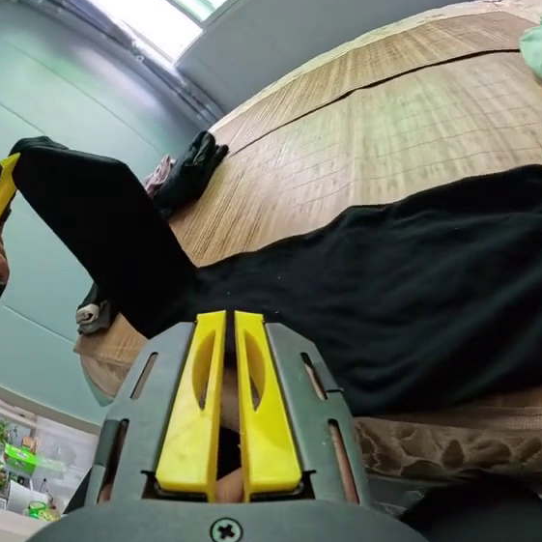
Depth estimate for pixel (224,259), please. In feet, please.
1.8 ft
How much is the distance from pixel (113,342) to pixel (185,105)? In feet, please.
9.0 ft
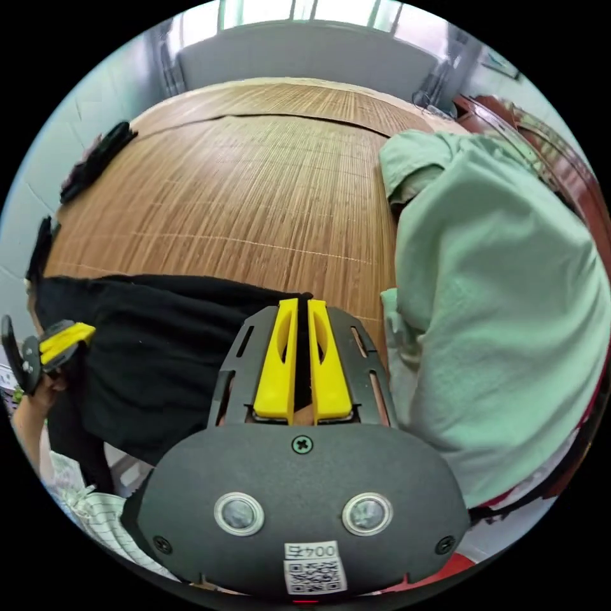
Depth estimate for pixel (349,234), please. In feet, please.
0.8 ft
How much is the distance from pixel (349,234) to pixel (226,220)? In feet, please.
0.6 ft
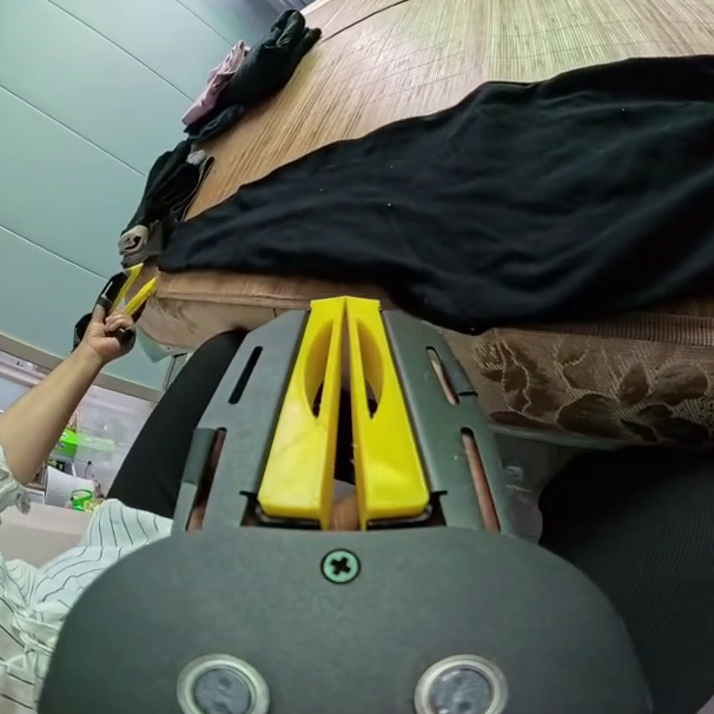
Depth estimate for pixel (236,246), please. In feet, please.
1.6 ft
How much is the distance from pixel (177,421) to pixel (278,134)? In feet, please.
2.0 ft
